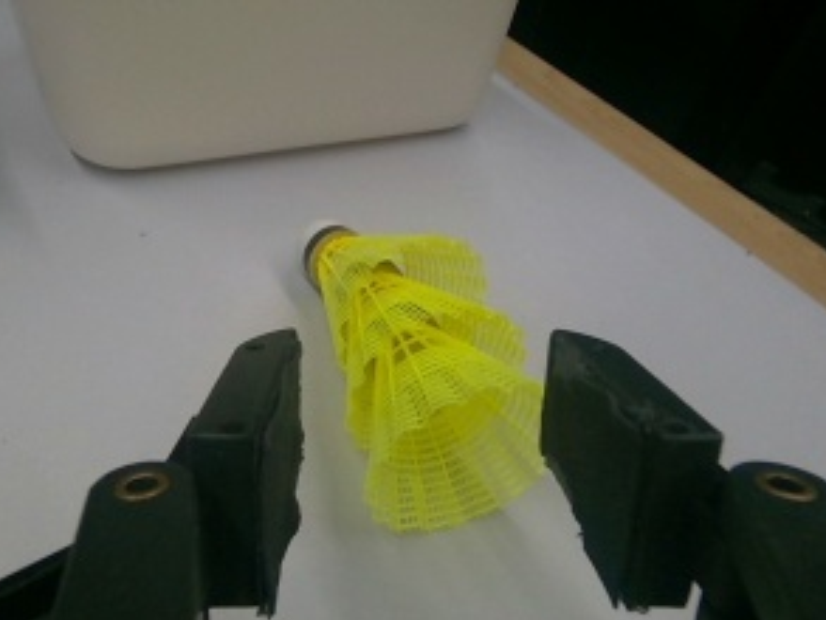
Prompt: Does the larger yellow shuttlecock at (444, 401) stretch wider than 4 cm?
[A] No
[B] Yes
Response: B

Prompt: Please report the distance between the lens and the larger yellow shuttlecock at (444, 401).
[A] 18 cm
[B] 31 cm
Response: A

Prompt: How long is it, the larger yellow shuttlecock at (444, 401)?
[A] 17 cm
[B] 10 cm
[C] 6 cm
[D] 31 cm
Response: B

